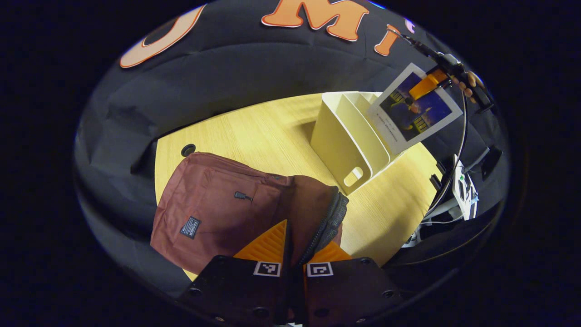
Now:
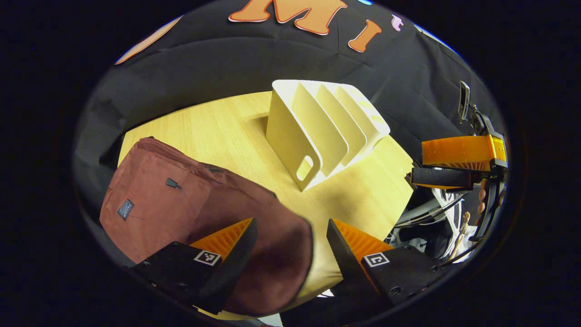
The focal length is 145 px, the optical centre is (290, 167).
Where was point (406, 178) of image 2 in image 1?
[430, 179]
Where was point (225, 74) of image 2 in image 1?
[263, 80]
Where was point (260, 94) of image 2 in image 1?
[296, 99]
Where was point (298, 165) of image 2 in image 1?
[347, 173]
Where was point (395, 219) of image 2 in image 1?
[420, 218]
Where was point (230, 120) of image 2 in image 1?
[272, 126]
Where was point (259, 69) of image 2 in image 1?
[295, 74]
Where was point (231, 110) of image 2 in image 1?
[271, 116]
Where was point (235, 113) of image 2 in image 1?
[275, 119]
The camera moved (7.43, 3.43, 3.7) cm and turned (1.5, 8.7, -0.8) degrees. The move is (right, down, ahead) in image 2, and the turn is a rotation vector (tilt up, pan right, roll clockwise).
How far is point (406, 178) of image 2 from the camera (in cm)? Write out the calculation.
Same point in image 1: (430, 179)
Lens distortion: too large to triangulate
Depth: about 51.8 cm
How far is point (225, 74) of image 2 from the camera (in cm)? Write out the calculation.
Same point in image 1: (263, 80)
Lens distortion: too large to triangulate
Depth: about 37.9 cm
